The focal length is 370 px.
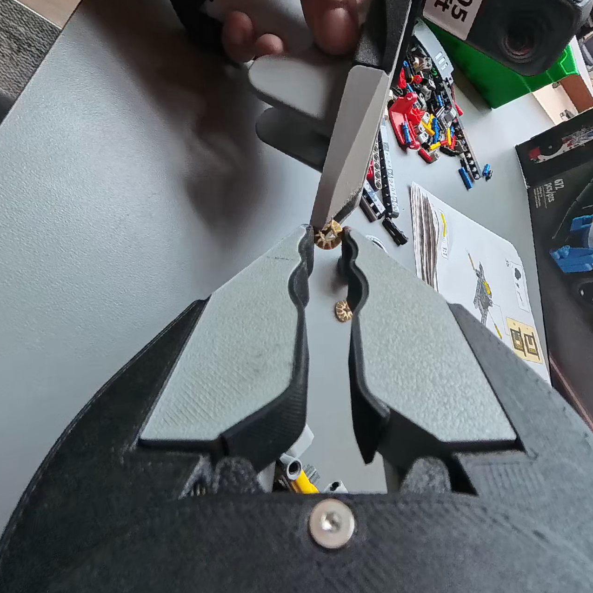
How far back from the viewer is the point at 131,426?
0.071m

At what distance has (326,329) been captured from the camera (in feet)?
0.710

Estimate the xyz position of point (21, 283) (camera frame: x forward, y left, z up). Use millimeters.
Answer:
(139, 94, 6)

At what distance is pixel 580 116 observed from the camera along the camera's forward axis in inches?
17.33

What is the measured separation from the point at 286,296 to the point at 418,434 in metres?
0.047

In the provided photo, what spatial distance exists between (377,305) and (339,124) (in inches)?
3.20

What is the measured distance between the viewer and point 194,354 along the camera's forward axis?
0.084 m

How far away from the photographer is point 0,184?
0.461ft

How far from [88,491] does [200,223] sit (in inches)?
5.46

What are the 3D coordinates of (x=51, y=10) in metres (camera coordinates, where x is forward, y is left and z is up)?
(0.855, 0.552, 0.661)

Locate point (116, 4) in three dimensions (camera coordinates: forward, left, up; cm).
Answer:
(18.1, 8.8, 14.5)

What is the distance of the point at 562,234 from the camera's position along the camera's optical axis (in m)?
0.430

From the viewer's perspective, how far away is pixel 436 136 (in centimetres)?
34.1

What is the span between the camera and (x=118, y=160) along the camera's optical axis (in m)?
0.167

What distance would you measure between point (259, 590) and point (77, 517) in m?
0.030

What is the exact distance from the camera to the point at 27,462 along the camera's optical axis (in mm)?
131

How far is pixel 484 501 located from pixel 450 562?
0.012m
